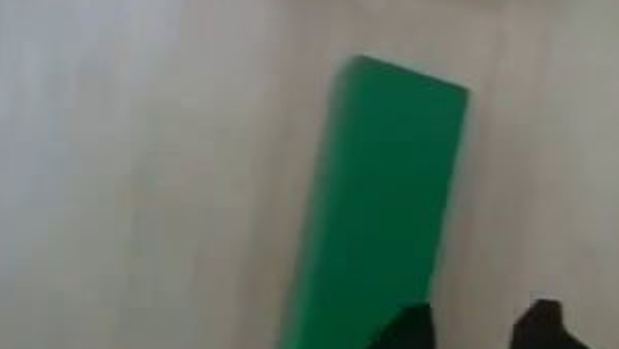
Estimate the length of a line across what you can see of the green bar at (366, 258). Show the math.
Real span ≈ 2.3 cm
Edges: (304, 244), (433, 273)
Apparent span = √((433 - 304)² + (273 - 244)²) = 132 px
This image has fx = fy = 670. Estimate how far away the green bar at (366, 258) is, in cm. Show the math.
Distance from the camera = focal length · real span / apparent span = 670 · 2.3 / 132 = 11.7 cm
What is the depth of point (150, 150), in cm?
12.3
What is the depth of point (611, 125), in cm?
15.8
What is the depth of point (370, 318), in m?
0.116
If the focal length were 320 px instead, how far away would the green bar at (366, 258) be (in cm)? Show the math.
Distance from the camera = focal length · real span / apparent span = 320 · 2.3 / 132 = 5.6 cm
